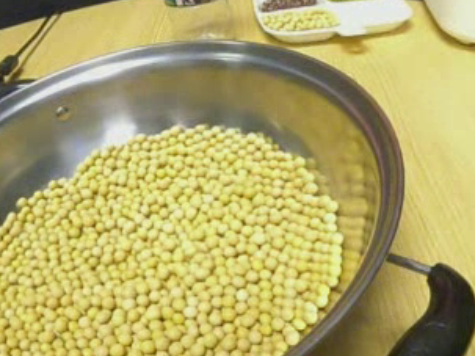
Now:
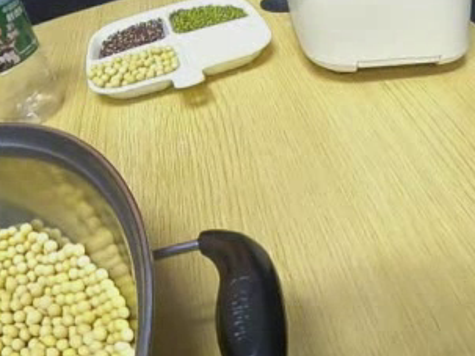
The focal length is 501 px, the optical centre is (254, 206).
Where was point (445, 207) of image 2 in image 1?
out of view
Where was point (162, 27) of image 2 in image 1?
out of view
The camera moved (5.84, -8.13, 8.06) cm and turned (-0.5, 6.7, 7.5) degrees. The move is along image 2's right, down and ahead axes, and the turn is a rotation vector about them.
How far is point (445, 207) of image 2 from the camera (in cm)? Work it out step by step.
In image 1: out of view, so can't triangulate
Depth: about 23.6 cm
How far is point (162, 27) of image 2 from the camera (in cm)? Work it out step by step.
In image 1: out of view, so can't triangulate
Depth: about 42.8 cm
